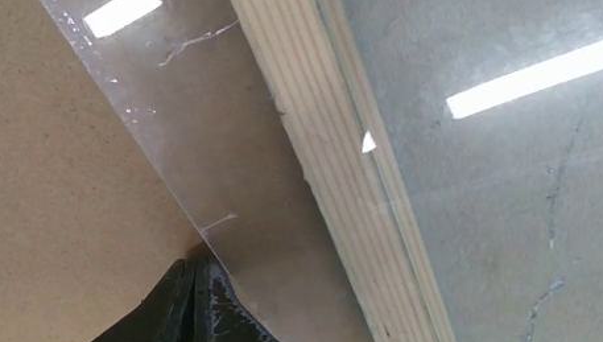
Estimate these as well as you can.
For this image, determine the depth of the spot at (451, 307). Approximately 164 mm.
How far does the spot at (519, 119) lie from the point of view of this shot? Around 138 mm.
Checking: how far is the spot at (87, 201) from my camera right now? I'd say 140 mm.
